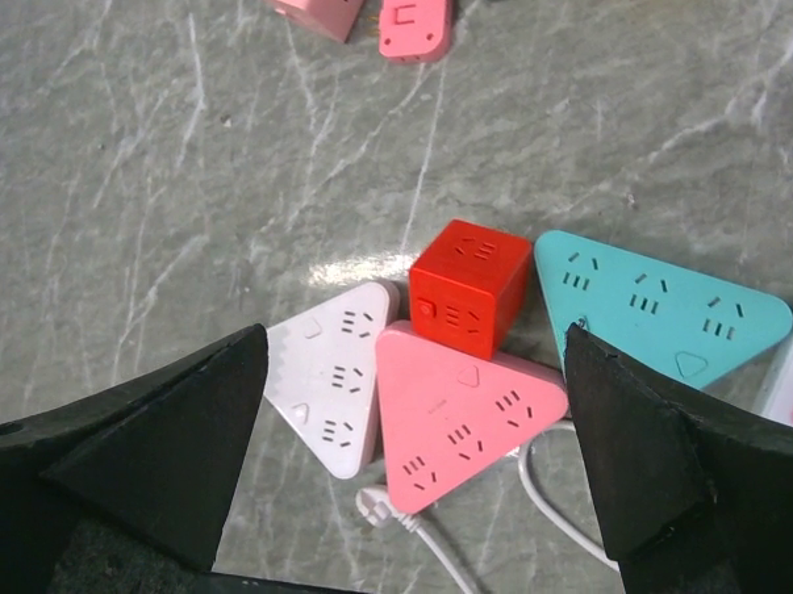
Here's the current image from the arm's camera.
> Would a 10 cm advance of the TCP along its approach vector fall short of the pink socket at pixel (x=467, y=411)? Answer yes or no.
No.
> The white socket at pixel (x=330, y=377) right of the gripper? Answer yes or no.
No.
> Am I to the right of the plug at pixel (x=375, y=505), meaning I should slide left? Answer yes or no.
Yes.
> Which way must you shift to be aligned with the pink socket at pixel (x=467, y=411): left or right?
Right.
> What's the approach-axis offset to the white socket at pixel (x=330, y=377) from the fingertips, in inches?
Approx. 4.2 in.
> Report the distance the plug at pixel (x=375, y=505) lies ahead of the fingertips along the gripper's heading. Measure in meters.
Approx. 0.033 m.
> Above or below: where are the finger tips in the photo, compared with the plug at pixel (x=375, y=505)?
Above.
